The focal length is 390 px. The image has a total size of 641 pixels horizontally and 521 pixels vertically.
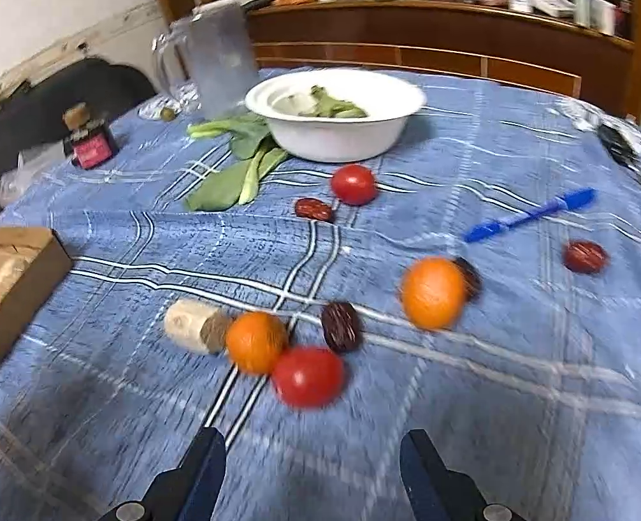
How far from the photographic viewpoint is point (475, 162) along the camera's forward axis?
30.7 centimetres

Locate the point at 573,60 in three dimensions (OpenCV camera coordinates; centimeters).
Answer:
(49.7, -43.0, 59.0)

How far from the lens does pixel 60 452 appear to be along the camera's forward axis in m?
0.166

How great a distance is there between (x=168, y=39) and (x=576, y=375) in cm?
48.7

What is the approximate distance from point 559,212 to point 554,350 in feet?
0.425

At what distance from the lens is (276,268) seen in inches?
9.55

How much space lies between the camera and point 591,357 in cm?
16.2

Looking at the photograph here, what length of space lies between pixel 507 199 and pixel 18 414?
377mm

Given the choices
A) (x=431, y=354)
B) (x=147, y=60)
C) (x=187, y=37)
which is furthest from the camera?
(x=147, y=60)

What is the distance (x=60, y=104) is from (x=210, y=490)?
4.635 ft

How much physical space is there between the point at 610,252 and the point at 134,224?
1.203 ft

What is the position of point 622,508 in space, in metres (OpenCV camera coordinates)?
(0.135, 0.098, 0.106)

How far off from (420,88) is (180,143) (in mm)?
297

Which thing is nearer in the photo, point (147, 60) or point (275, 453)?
point (275, 453)

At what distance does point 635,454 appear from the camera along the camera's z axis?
0.120m

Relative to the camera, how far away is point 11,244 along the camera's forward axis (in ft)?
1.091

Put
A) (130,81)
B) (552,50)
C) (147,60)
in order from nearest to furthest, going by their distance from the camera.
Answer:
1. (552,50)
2. (130,81)
3. (147,60)

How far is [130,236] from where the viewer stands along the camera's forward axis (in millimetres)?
308

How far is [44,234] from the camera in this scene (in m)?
0.281

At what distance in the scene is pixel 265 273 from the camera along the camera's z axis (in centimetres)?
24.0

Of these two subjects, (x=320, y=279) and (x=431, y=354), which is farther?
(x=320, y=279)

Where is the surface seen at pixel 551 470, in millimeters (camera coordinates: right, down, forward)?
(102, 85, 130)

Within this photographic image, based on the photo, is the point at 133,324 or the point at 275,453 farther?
the point at 133,324
